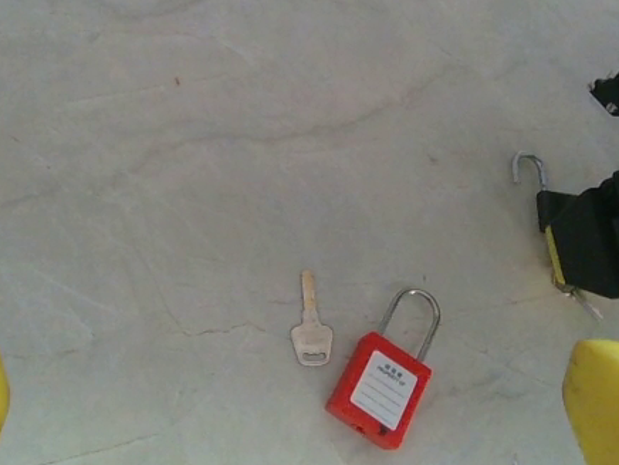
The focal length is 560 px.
Q1. In the real world, how wide is the padlock @ (378, 393)? Tell me briefly.
A1. I'd estimate 40 mm.

Q2. distance from the thin metal key @ (311, 337) to the silver shackle @ (412, 290)? Tell me briefly.
A2. Close to 68 mm.

Q3. Who's farther from the camera here, the silver shackle @ (412, 290) or the padlock @ (378, 393)? Tell me briefly.
A3. The silver shackle.

